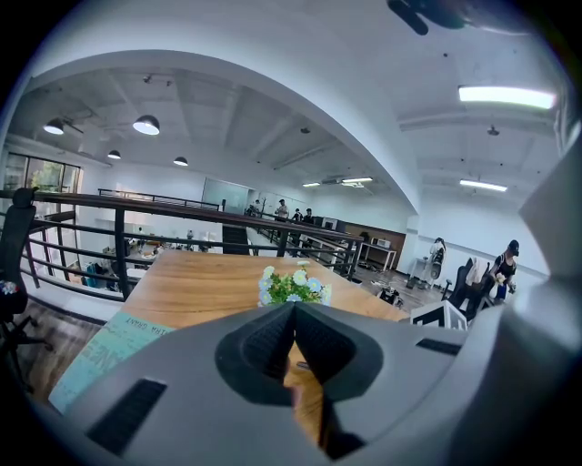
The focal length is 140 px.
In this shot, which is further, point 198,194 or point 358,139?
point 198,194

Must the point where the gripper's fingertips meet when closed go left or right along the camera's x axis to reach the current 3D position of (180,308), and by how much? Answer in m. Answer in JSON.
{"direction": "left", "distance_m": 0.314}

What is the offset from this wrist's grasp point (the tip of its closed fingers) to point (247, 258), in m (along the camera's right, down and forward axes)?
(-0.263, 0.101, 0.672)

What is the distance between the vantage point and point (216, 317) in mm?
313

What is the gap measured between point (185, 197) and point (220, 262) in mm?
5625

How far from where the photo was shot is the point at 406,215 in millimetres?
3818

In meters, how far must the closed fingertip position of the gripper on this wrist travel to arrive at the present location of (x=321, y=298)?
0.256

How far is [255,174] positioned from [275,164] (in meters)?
0.926

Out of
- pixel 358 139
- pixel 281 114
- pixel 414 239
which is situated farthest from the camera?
pixel 414 239

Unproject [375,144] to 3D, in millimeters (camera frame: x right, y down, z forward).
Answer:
(1157, -1220, 1516)

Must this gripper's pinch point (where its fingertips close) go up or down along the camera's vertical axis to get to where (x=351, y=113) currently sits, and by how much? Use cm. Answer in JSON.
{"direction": "up", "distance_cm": 144.8}

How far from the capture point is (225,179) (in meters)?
5.117

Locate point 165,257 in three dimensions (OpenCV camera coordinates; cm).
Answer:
(-59.8, 11.6, 51.1)

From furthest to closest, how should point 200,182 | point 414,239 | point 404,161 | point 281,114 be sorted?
point 200,182 > point 414,239 > point 281,114 > point 404,161

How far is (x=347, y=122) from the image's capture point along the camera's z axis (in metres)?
1.184

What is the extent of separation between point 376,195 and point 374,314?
540.3 centimetres

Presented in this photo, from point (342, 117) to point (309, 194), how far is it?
4.560m

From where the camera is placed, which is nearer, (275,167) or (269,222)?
(269,222)

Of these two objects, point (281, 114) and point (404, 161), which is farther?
point (281, 114)

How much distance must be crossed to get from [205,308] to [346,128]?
5.766 feet

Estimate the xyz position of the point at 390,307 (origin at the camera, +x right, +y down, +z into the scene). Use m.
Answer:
(0.458, 0.342, 0.502)

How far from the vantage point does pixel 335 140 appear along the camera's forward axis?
10.697ft

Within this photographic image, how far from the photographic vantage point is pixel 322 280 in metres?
0.701

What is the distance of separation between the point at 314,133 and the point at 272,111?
1252mm

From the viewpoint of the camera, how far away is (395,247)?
4.024 meters

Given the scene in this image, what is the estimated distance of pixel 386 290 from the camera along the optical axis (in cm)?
193.4

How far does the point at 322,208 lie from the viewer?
6069 mm
